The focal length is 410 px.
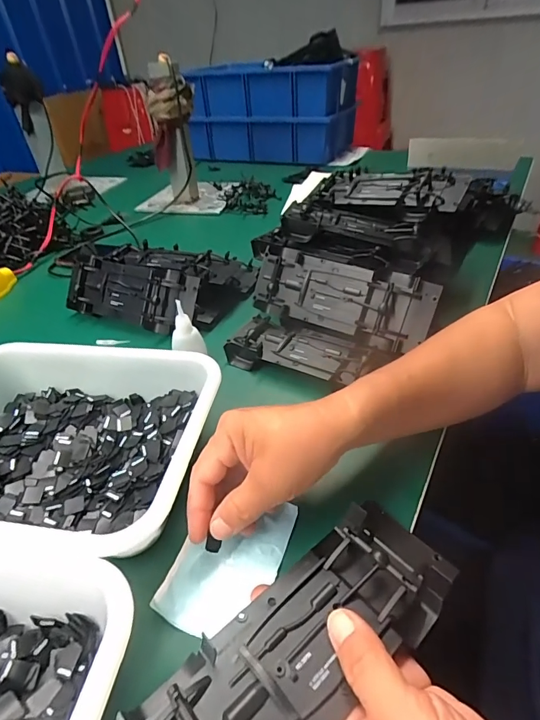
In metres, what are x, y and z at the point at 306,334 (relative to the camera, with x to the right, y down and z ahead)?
(0.041, -0.028, 0.451)

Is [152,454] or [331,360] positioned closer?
[152,454]

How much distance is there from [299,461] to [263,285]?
0.859 ft

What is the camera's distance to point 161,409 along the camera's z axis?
370 millimetres

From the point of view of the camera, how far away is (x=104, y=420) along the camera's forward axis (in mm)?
378

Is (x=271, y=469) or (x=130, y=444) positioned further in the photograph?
(x=130, y=444)

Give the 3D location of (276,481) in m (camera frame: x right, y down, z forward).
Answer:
(0.004, 0.075, 0.250)

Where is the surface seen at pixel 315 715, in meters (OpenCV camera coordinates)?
(0.021, 0.164, 0.188)

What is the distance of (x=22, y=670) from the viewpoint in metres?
0.229

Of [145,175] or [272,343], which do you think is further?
[145,175]

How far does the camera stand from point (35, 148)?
3.095 feet

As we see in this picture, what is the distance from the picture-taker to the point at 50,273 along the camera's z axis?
2.179ft

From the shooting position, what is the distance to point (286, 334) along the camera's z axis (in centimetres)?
45.0

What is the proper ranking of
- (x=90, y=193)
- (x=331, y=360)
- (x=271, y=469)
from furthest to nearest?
(x=90, y=193) → (x=331, y=360) → (x=271, y=469)

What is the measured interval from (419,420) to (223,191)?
2.547 ft

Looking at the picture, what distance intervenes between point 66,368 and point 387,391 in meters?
0.301

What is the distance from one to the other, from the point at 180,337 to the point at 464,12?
7.788 ft

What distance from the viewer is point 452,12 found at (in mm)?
1902

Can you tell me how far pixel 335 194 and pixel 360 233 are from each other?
0.096 metres

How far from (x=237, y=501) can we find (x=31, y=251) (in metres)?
0.640

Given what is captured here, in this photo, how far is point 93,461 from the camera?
34.1 cm

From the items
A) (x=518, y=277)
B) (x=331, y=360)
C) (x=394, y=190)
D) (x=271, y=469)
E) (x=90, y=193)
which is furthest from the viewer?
(x=518, y=277)

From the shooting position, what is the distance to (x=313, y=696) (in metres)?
0.194
